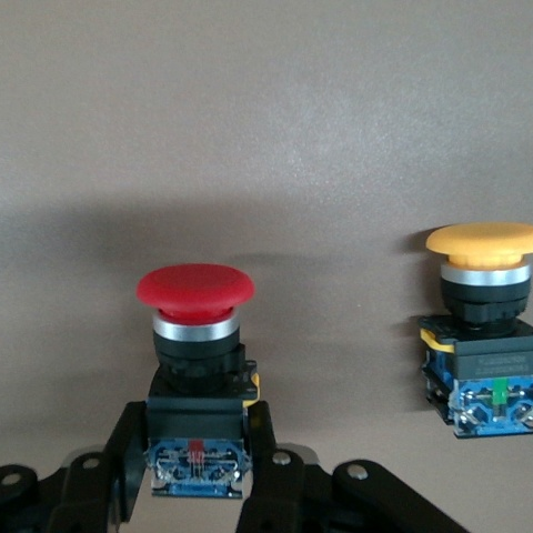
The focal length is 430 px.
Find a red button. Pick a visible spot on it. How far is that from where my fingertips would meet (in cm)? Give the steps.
Where the fingertips would meet: pixel (196, 424), depth ≈ 16.4 cm
Red button: pixel (198, 293), depth ≈ 13.2 cm
Forward = object depth - fingertip depth = 13.2 - 16.4 = -3.2 cm
Right of the fingertips ≈ 0.3 cm
Down from the fingertips ≈ -5.2 cm
Total distance = sqrt(forward^2 + right^2 + down^2) = sqrt((-3.2)^2 + 0.3^2 + (-5.2)^2) = 6.1 cm
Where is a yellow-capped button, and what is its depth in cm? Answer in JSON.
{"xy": [478, 244], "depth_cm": 14.7}
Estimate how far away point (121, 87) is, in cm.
16.9
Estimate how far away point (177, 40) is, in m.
0.165
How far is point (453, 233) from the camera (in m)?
0.156
